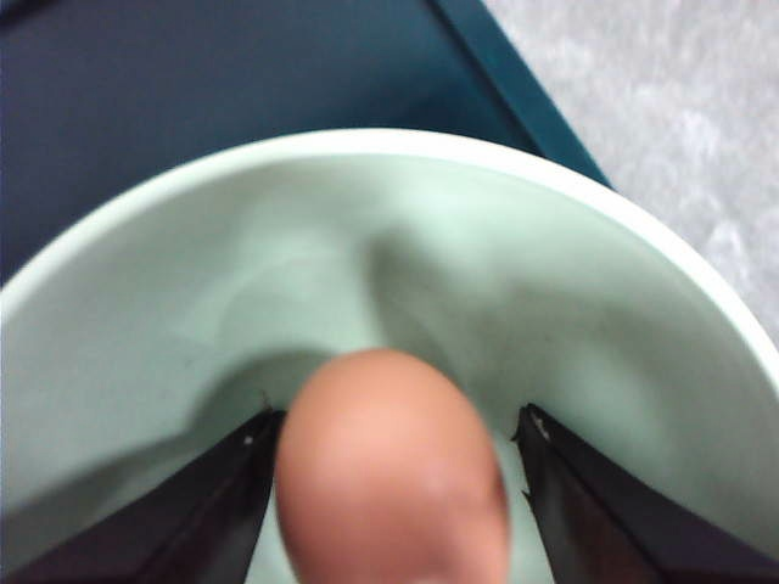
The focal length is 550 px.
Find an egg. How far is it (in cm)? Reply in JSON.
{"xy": [391, 495], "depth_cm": 9.2}
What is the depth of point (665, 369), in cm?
9.6
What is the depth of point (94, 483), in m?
0.10
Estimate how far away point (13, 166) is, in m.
0.12
